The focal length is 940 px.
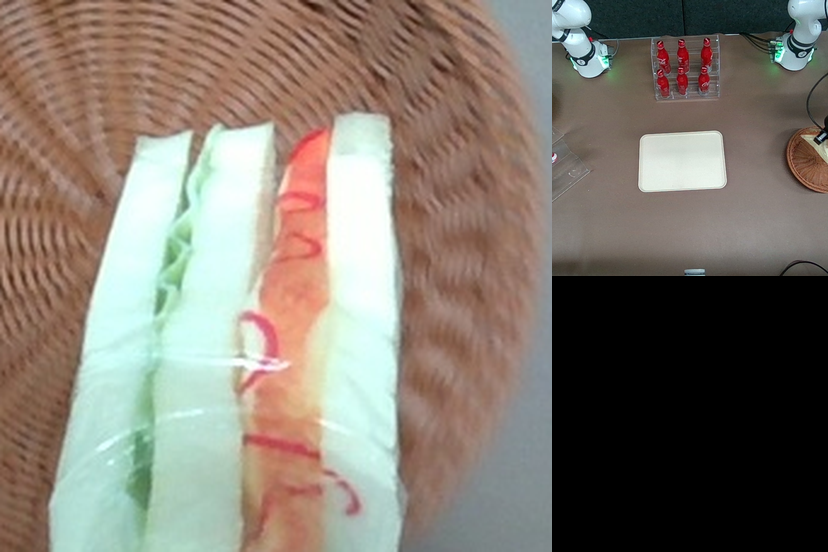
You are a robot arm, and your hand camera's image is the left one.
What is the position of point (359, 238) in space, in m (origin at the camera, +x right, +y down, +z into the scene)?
(0.012, -0.005, 0.140)

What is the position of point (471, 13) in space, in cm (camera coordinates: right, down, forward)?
(6.5, -8.6, 31.6)

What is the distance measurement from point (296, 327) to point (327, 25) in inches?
10.14

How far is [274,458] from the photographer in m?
0.115

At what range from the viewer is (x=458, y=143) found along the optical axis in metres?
0.339

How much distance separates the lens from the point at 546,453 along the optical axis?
14.93 inches

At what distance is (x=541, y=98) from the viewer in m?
0.373

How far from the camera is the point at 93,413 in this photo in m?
0.122

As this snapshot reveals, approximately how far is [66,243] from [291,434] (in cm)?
26.9

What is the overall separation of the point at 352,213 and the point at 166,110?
232mm

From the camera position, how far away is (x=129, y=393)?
12.2 cm

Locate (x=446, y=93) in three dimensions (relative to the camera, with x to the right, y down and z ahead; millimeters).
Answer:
(60, -64, 335)

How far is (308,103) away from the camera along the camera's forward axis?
36.2 cm

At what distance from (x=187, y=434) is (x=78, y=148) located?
268 mm

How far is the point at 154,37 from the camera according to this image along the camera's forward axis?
14.37 inches

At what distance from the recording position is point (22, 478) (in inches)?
14.89
